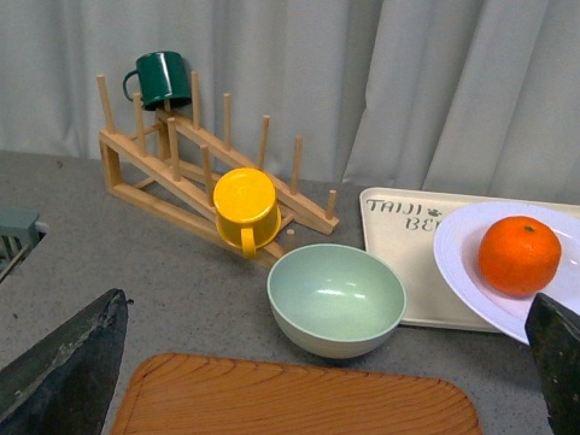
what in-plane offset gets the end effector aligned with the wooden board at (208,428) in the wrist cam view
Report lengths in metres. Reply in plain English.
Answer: Approximately 0.067 m to the left and 0.274 m down.
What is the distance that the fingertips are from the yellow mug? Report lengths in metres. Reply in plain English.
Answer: Close to 0.418 m.
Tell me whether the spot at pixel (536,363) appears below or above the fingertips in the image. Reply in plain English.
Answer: The spot at pixel (536,363) appears below the fingertips in the image.
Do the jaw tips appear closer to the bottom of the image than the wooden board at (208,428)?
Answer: No.
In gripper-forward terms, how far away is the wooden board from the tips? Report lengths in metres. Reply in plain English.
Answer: About 0.173 m, forward only.
